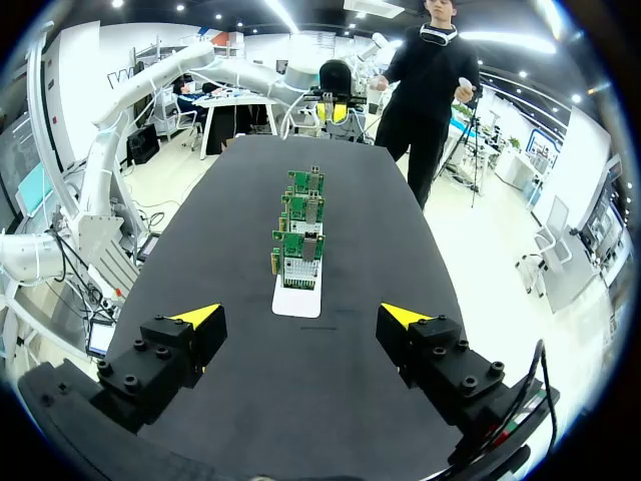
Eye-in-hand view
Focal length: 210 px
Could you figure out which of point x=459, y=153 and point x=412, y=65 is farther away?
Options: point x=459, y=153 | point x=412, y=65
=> point x=459, y=153
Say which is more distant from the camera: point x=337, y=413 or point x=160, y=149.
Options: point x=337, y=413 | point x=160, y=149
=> point x=160, y=149
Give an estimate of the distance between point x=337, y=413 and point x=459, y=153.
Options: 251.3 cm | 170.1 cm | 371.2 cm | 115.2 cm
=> 371.2 cm
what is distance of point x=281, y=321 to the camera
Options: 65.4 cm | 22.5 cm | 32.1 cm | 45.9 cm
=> 32.1 cm
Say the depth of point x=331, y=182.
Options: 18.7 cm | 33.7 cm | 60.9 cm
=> 60.9 cm
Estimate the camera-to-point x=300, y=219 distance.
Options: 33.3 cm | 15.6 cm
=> 33.3 cm
